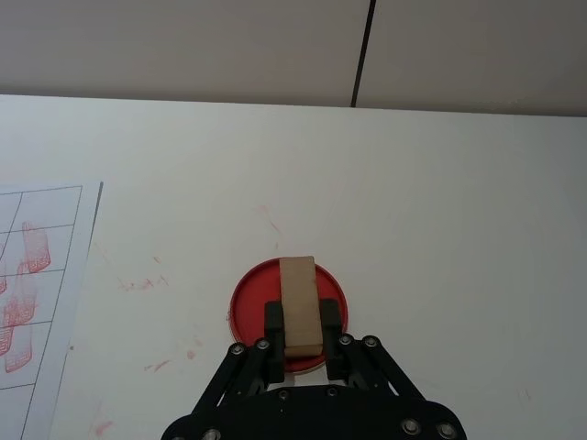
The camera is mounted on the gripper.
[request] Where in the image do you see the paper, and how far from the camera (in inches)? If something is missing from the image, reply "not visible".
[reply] (48,284), 8.5 inches
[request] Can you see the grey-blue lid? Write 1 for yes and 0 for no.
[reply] 0
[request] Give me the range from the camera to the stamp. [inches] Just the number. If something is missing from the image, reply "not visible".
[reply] 6.8
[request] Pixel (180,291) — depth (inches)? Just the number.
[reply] 8.7
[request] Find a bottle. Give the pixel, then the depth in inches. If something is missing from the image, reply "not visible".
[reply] not visible
